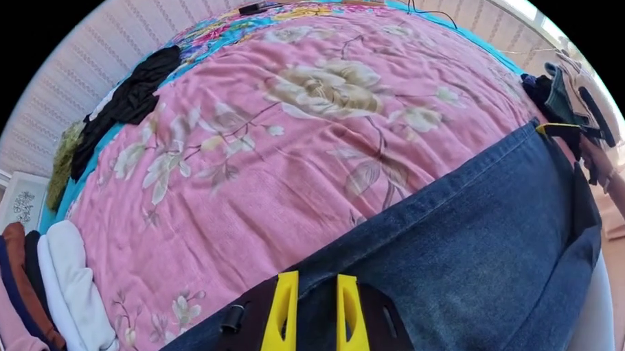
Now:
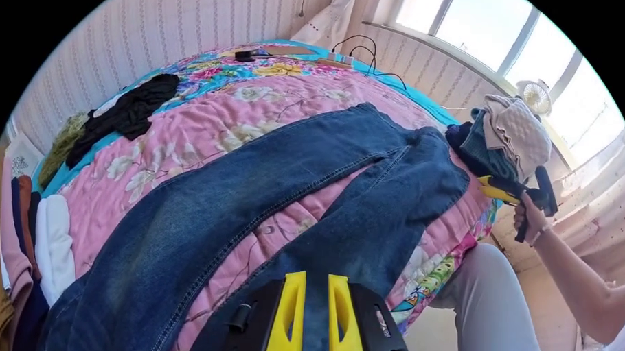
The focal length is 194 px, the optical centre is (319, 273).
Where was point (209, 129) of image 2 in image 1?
[245, 79]
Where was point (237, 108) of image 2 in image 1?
[278, 50]
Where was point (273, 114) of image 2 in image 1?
[332, 51]
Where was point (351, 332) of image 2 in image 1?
moved
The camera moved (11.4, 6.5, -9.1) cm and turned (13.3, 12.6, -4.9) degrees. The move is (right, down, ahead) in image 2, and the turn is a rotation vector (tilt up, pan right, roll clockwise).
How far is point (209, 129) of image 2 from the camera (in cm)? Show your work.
Match in image 1: (245, 79)
Lens distortion: too large to triangulate
Depth ≈ 32.8 cm
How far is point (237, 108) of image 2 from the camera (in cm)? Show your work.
Match in image 1: (278, 50)
Lens distortion: too large to triangulate
Depth ≈ 36.0 cm
